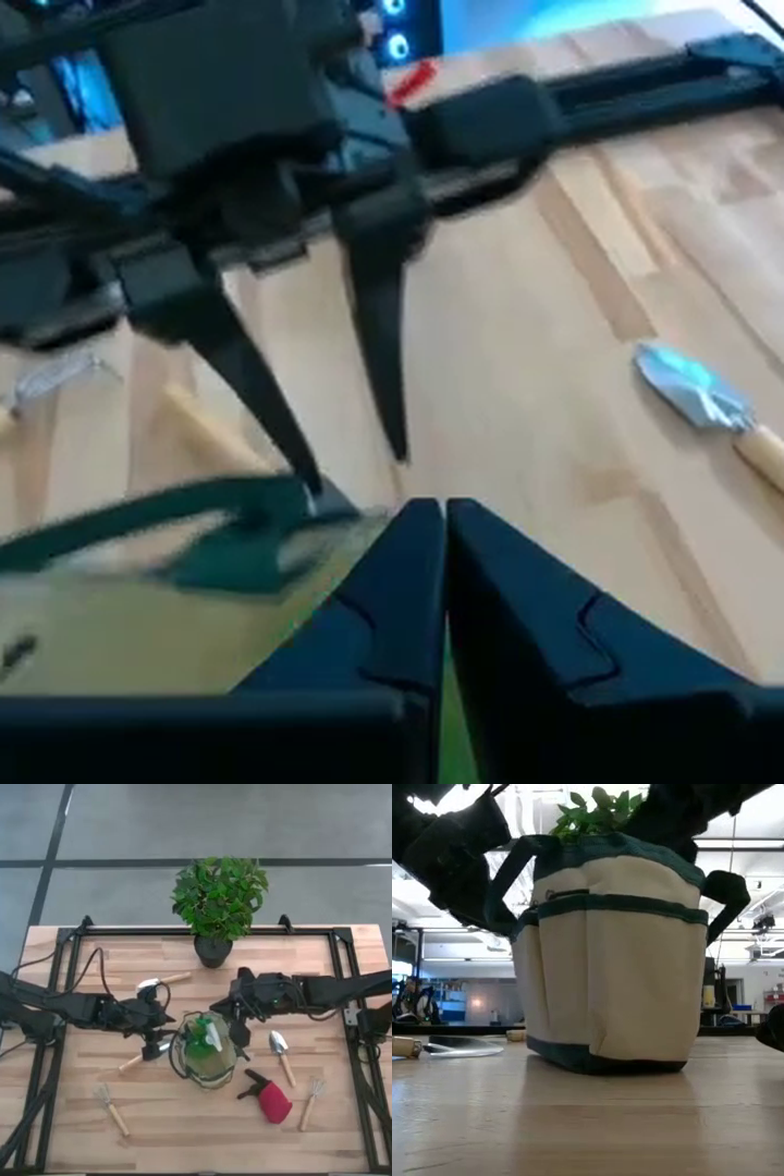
the blurred bag at (83,604) left/right of gripper	Left.
the blurred bag at (83,604) vertical displacement from end effector boresight, wrist camera	Down 0.066 metres.
the blurred bag at (83,604) depth along approach from the gripper tips	0.078 metres.
